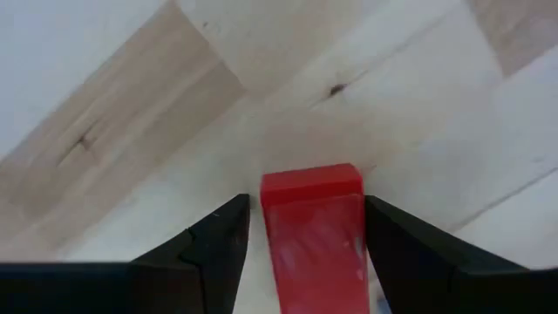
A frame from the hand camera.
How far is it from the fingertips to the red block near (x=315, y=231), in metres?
0.015 m, roughly.
